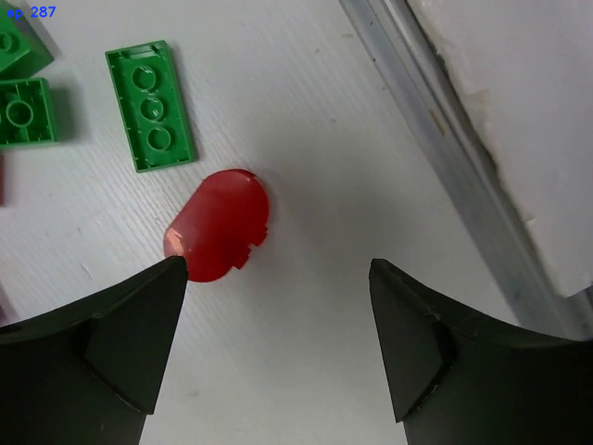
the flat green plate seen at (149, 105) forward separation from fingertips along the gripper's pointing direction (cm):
9.4
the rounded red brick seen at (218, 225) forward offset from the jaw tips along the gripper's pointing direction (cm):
3.5
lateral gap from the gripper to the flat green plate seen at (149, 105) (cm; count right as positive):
-7.2
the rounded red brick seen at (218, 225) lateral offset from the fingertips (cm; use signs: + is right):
-3.1
